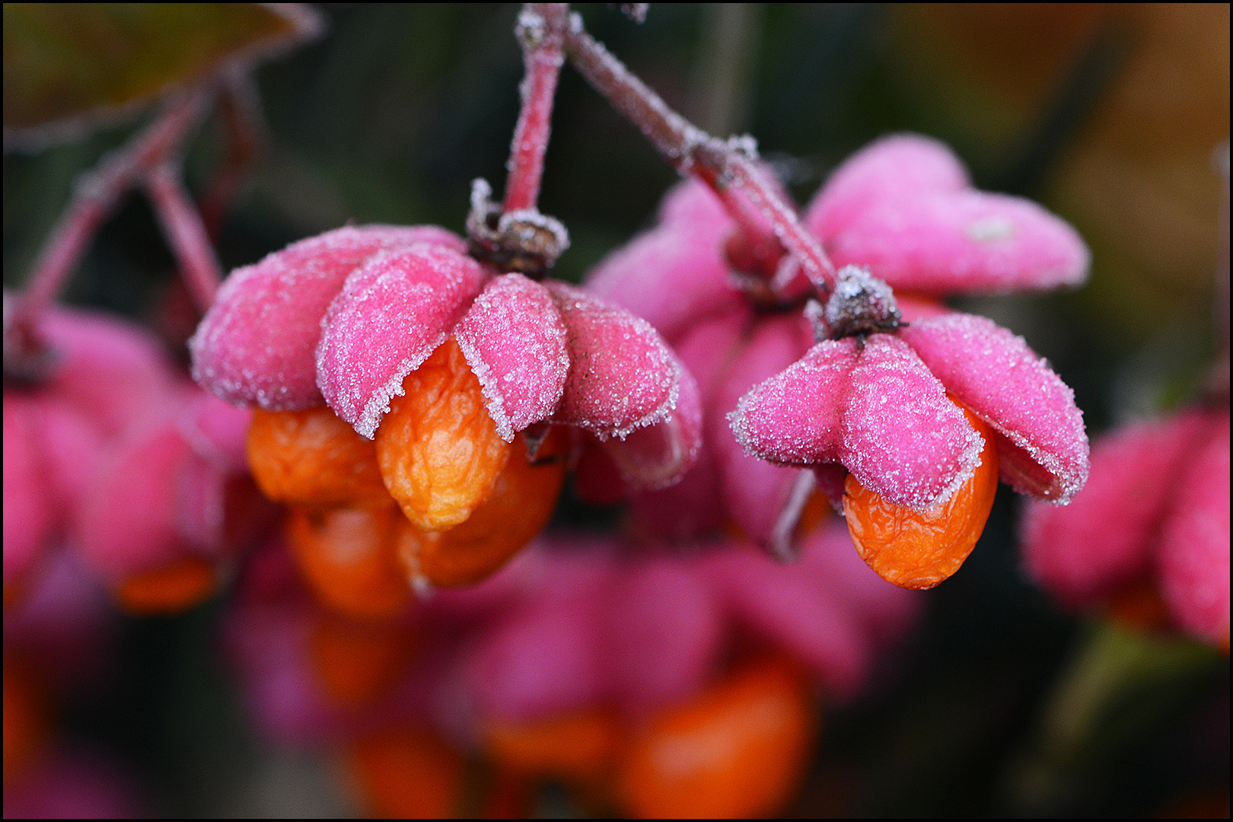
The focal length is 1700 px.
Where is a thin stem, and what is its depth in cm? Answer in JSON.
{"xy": [700, 154], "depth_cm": 5.1}
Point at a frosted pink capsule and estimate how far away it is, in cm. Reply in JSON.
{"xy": [509, 355], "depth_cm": 4.6}
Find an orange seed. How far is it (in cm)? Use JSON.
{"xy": [441, 443], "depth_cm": 4.7}
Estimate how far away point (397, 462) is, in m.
0.05
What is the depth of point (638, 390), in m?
0.05
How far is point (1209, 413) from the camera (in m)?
0.06
